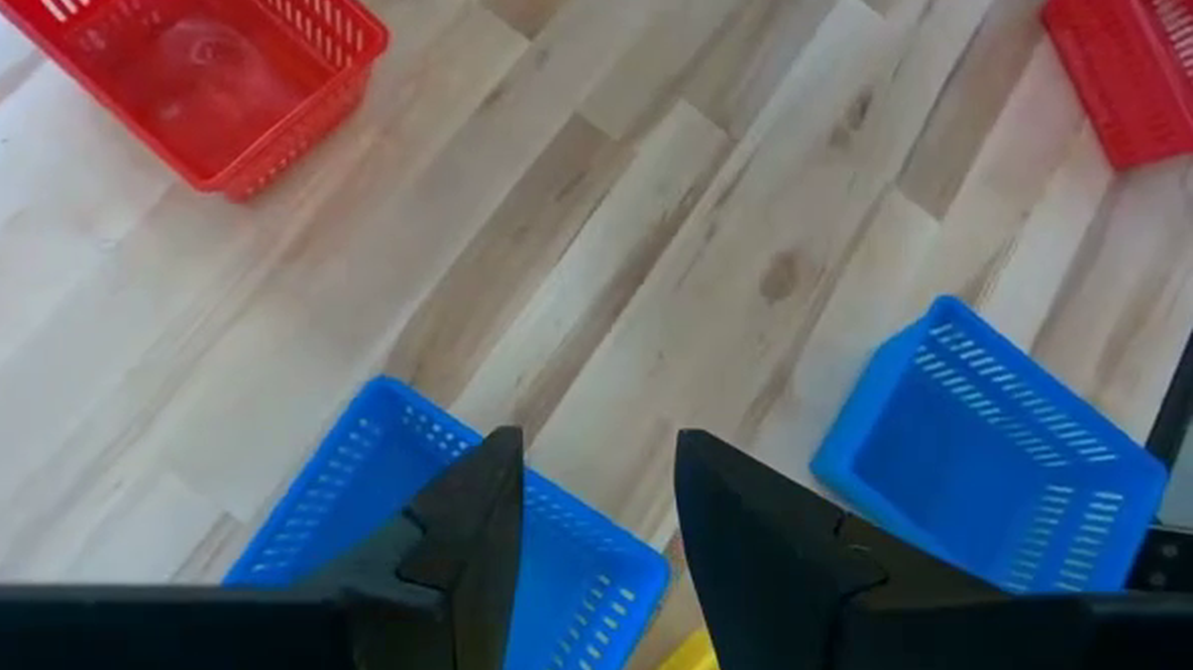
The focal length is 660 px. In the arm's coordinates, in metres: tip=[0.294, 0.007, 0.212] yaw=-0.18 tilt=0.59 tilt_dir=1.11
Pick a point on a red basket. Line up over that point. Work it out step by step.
Red basket: at (227, 59)
Going straight down, the gripper lands at: (490, 480)
Error right in the picture: about -0.144 m
Error up in the picture: about 0.216 m
Picture right, in the arm's axes = (cos(yaw), sin(yaw)) = (cos(-0.18), sin(-0.18)) = (0.984, -0.179)
Picture up, in the arm's axes = (-sin(yaw), cos(yaw)) = (0.179, 0.984)
Move = error right * picture right + error up * picture up = -0.144 * (0.984, -0.179) + 0.216 * (0.179, 0.984) = (-0.103, 0.238) m
Goal = tip + move = (0.294, 0.007) + (-0.103, 0.238) = (0.191, 0.245) m
Length of the move = sqrt((-0.103)^2 + 0.238^2) = 0.259 m
Already lined up (within 0.02 m)? 0.259 >= 0.02, so no
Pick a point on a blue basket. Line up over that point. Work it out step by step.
Blue basket: at (971, 453)
Going straight down, the gripper lands at: (490, 480)
Error right in the picture: about 0.281 m
Error up in the picture: about 0.015 m
Picture right, in the arm's axes = (cos(yaw), sin(yaw)) = (cos(-0.18), sin(-0.18)) = (0.984, -0.179)
Picture up, in the arm's axes = (-sin(yaw), cos(yaw)) = (0.179, 0.984)
Move = error right * picture right + error up * picture up = 0.281 * (0.984, -0.179) + 0.015 * (0.179, 0.984) = (0.279, -0.036) m
Goal = tip + move = (0.294, 0.007) + (0.279, -0.036) = (0.573, -0.029) m
Length of the move = sqrt(0.279^2 + (-0.036)^2) = 0.281 m
Already lined up (within 0.02 m)? 0.281 >= 0.02, so no
